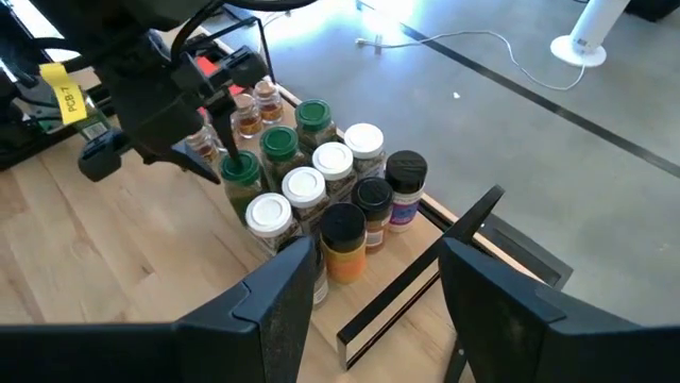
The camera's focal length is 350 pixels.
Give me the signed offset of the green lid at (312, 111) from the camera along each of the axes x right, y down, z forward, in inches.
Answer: (-1.6, -3.9, 16.5)
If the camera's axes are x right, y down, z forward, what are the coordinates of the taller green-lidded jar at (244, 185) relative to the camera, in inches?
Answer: (-4.4, -0.3, 14.7)
